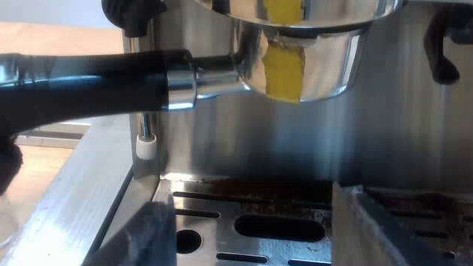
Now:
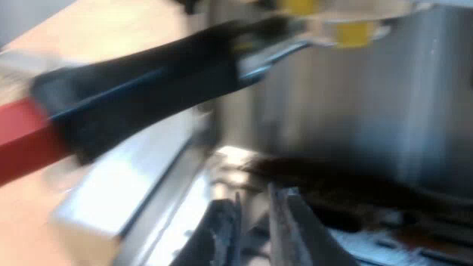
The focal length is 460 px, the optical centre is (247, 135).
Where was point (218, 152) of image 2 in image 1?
[164, 179]
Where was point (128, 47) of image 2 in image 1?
hidden
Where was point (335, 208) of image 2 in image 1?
[295, 220]
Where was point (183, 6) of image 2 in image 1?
[125, 30]
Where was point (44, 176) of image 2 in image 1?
out of view
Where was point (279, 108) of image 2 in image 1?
[227, 127]
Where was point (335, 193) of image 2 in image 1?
[291, 205]
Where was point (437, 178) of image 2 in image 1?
[379, 178]
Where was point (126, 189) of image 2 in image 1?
[69, 233]
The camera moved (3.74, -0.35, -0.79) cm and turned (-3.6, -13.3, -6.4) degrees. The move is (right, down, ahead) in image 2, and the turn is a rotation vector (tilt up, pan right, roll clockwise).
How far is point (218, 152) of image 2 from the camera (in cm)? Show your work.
Match in image 1: (164, 179)
Lens distortion: small
Corrected for the turn = (164, 179) rotated by (3.6, 13.3, 6.4) degrees = (269, 146)
Parallax in x = 269 - 218 = 51 px
Pixels from centre = 269 - 247 = 22 px
Depth = (focal length * move right - pixels from centre * move ahead) / parallax = (460 * 3.74 - 22 * (-0.79)) / 51 = (1720.4 - (-17.38)) / 51 = 1737.78 / 51 = 34.1 cm
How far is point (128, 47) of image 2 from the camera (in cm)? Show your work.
Match in image 1: hidden, so can't triangulate
Depth ~ 59.7 cm
